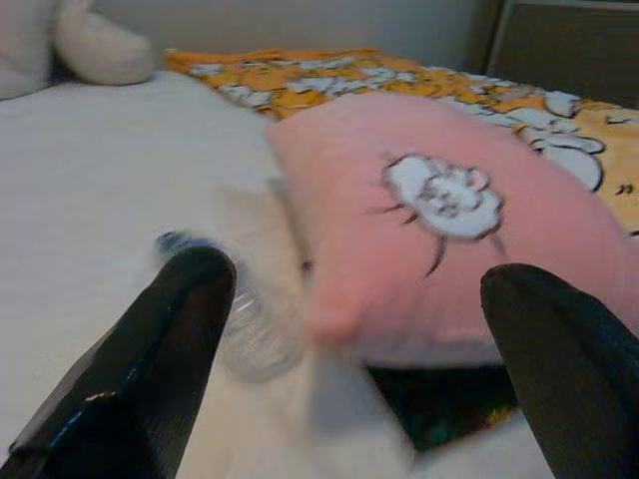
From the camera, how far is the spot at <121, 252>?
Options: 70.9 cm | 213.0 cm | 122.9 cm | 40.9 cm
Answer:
40.9 cm
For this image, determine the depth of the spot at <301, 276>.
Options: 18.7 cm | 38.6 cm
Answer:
38.6 cm
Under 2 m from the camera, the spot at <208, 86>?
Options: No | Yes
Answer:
Yes
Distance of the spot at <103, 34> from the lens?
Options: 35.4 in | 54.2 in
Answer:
35.4 in
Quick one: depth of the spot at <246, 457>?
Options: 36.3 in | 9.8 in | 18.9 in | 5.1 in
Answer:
9.8 in
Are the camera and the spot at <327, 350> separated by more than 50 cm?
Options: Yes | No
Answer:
No
